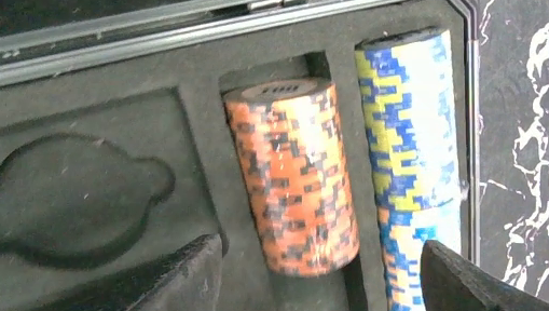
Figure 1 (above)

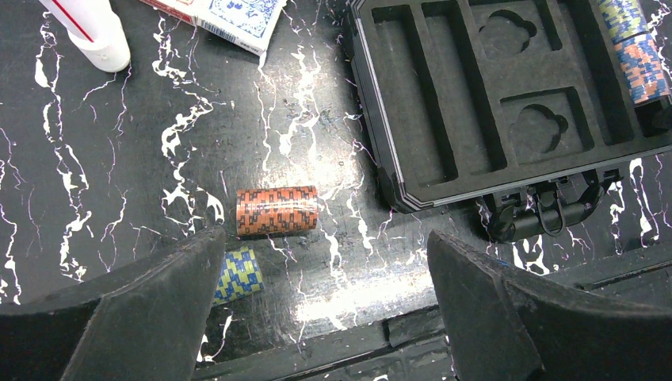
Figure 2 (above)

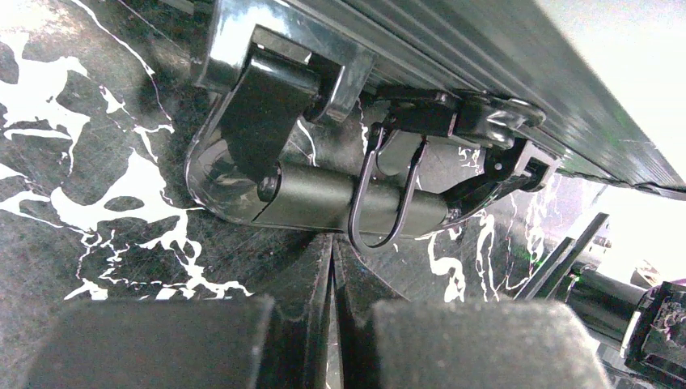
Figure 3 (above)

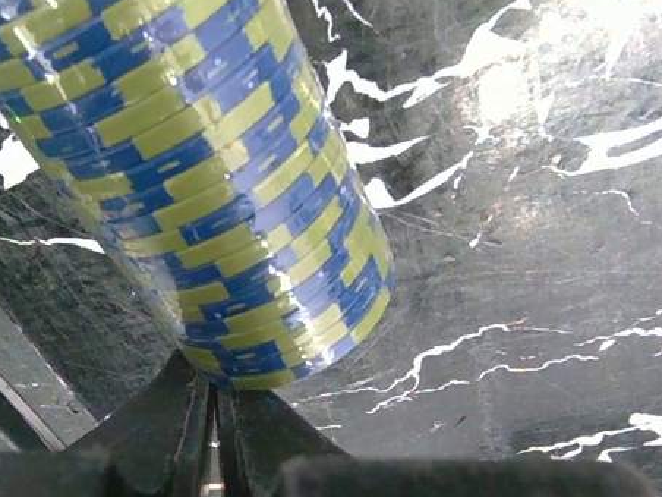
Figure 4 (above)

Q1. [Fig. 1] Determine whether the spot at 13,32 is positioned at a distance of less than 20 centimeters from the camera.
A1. yep

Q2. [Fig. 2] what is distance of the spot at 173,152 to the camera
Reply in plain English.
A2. Relative to the camera, the spot at 173,152 sits at a depth of 31.4 centimeters.

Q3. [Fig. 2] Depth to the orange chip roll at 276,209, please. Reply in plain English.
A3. The orange chip roll at 276,209 sits 28.5 centimeters from the camera.

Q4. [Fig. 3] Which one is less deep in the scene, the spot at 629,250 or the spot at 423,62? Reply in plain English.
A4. Measured from the camera, the closer of the spot at 629,250 and the spot at 423,62 is the spot at 423,62.

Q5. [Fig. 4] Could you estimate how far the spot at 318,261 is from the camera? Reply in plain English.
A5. The z-distance from the camera to the spot at 318,261 is 8.4 centimeters.

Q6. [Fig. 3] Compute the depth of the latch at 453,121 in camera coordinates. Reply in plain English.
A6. From the lens, the latch at 453,121 is about 9.9 centimeters away.

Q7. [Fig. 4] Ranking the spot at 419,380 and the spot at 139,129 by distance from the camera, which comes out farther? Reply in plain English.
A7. Between the spot at 419,380 and the spot at 139,129, the greater distance from the camera belongs to the spot at 419,380.

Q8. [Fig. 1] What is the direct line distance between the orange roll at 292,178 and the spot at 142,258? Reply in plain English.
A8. The spot at 142,258 lies at a distance from the orange roll at 292,178 of about 6.7 centimeters.

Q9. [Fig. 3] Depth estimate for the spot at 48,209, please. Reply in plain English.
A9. In camera coordinates, the spot at 48,209 has a depth of 9.2 centimeters.

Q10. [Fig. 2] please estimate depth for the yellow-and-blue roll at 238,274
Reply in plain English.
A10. The distance between the lens and the yellow-and-blue roll at 238,274 is 27.2 centimeters.

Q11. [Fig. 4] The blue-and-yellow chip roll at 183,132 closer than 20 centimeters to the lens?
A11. yep

